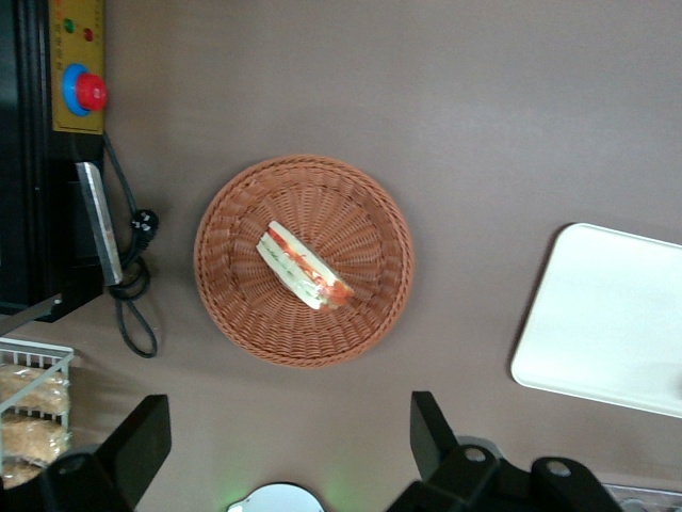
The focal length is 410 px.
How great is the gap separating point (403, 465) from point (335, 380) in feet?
0.646

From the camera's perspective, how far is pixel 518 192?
0.580m

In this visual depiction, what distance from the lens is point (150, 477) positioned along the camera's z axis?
0.429 feet

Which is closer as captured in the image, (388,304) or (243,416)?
(388,304)

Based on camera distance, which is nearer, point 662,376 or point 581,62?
point 581,62

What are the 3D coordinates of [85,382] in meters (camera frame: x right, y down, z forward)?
(-0.417, 0.195, 0.664)

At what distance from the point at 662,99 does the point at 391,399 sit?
0.570m

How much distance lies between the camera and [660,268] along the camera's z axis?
60.3cm

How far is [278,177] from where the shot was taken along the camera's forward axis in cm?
54.5

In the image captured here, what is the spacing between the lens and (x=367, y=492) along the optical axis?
2.325ft

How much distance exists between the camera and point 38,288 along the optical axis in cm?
48.7

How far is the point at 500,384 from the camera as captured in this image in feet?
2.150

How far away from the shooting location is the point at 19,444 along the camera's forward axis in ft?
2.093

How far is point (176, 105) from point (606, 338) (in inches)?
28.18

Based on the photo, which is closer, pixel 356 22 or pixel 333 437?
pixel 356 22

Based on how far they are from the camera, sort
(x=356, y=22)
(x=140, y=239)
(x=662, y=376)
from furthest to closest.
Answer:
(x=662, y=376) > (x=140, y=239) > (x=356, y=22)

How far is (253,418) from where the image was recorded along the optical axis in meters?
0.676

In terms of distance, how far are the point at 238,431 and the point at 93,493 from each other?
64.8 cm

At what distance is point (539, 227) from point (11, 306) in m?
0.689

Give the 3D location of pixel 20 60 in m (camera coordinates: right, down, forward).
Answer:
(-0.334, -0.208, 0.426)

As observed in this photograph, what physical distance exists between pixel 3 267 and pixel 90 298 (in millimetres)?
121

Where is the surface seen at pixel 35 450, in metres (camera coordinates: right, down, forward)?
(-0.480, 0.295, 0.642)

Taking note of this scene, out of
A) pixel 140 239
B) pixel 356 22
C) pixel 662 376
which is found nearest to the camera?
pixel 356 22
